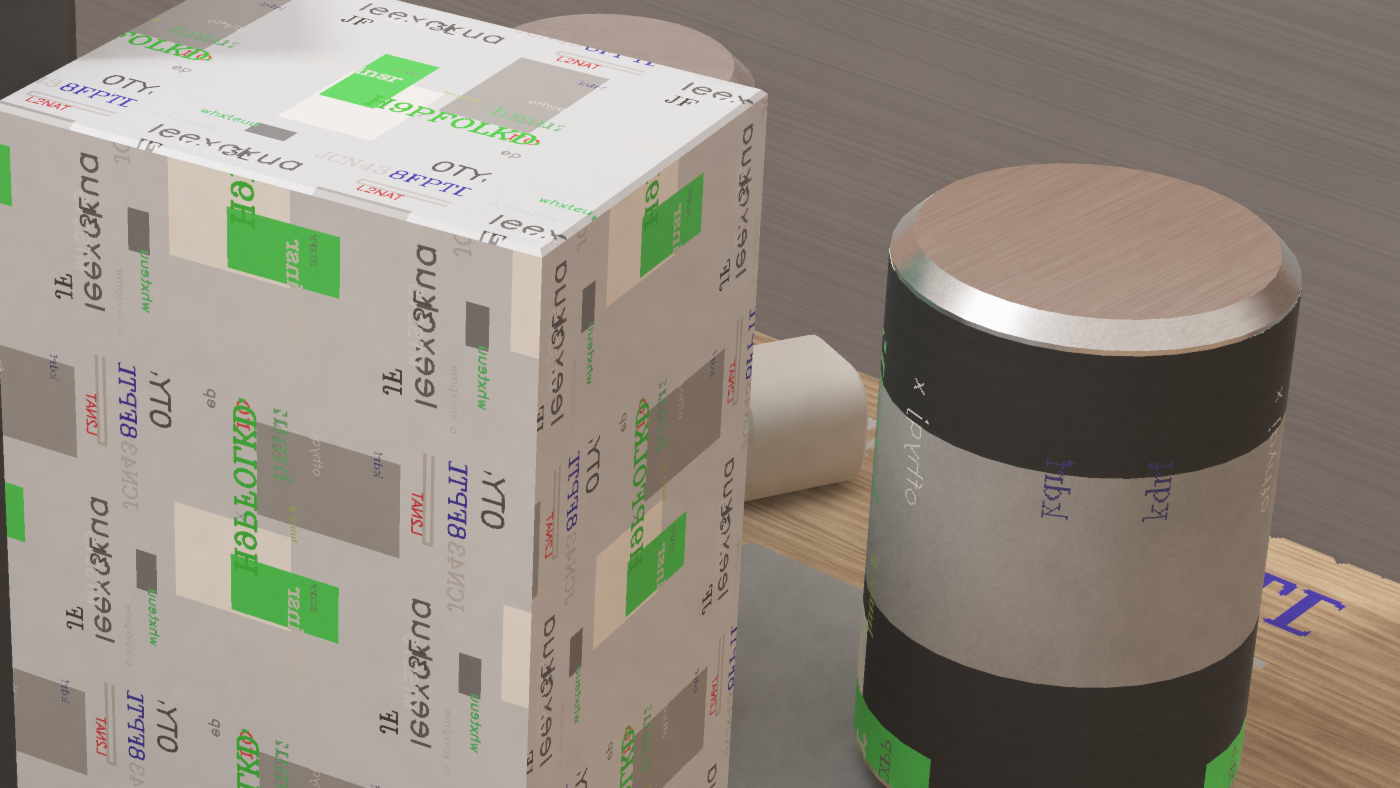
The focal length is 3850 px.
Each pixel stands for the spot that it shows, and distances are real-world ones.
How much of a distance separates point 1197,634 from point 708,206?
0.171m

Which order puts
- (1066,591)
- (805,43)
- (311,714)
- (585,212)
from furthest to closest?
(805,43) > (1066,591) > (311,714) > (585,212)

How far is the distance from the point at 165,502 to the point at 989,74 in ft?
1.802

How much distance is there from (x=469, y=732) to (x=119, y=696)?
64 mm

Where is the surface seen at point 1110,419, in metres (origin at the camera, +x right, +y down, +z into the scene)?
(0.071, 0.004, 0.665)

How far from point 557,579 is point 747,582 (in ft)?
0.808

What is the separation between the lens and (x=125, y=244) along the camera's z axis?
0.554 m

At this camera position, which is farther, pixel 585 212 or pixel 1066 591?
pixel 1066 591

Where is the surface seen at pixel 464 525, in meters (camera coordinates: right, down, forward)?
(-0.033, 0.019, 0.545)

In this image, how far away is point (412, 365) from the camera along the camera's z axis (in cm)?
53.8

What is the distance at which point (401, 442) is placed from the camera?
0.544m

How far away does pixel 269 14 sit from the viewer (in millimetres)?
591

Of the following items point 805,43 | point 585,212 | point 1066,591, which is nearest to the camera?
point 585,212

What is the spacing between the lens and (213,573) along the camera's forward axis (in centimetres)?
57.2

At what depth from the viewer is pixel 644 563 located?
0.577 m

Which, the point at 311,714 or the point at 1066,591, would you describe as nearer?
the point at 311,714

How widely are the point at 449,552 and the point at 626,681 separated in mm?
47

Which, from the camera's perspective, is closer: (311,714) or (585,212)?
(585,212)

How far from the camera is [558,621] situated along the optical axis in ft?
1.819

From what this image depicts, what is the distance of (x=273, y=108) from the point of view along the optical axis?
0.559 m

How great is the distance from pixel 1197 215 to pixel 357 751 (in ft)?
0.689

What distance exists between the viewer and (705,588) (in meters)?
0.601

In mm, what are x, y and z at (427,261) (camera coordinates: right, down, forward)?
(-37, -18, 529)
